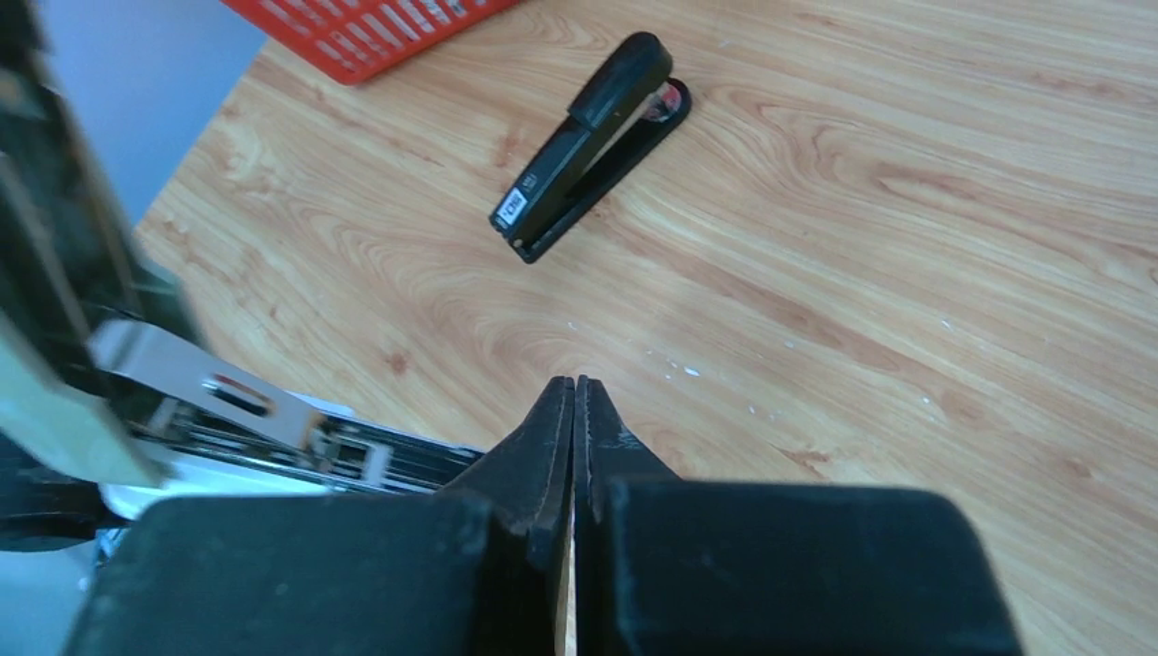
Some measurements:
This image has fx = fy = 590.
The actual length of the black stapler @ (628,108) is close to 14cm.
